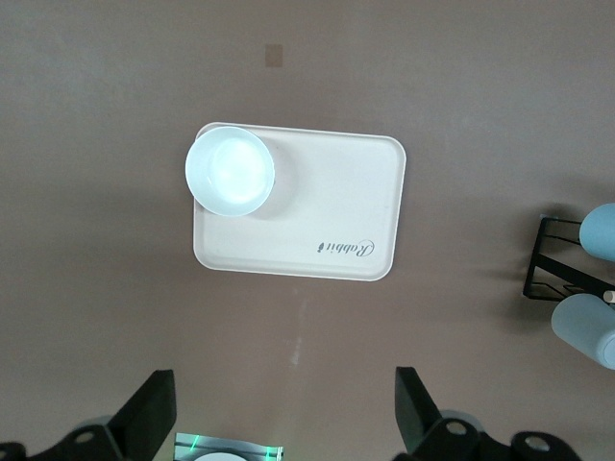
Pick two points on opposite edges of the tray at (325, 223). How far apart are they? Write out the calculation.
Physical size ≈ 22.1 cm
Opposite edges: (291, 275), (302, 129)
Size in pixels = √((302 - 291)² + (275 - 129)²) = 146 px
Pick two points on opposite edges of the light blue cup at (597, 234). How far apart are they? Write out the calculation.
Physical size ≈ 6.4 cm
Opposite edges: (597, 207), (597, 256)
Size in pixels = 256 - 207 = 49 px
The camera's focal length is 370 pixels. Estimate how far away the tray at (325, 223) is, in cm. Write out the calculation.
Depth = focal length · physical size / size in pixels = 370 · 22.1 / 146 = 56.0 cm
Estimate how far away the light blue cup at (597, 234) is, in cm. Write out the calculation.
Depth = focal length · physical size / size in pixels = 370 · 6.4 / 49 = 48.3 cm
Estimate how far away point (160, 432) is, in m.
0.136
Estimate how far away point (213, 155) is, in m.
0.525
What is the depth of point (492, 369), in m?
0.626
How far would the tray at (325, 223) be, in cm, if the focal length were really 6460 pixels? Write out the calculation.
Depth = focal length · physical size / size in pixels = 6460 · 22.1 / 146 = 977.8 cm
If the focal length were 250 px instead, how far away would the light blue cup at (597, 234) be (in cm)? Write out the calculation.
Depth = focal length · physical size / size in pixels = 250 · 6.4 / 49 = 32.7 cm
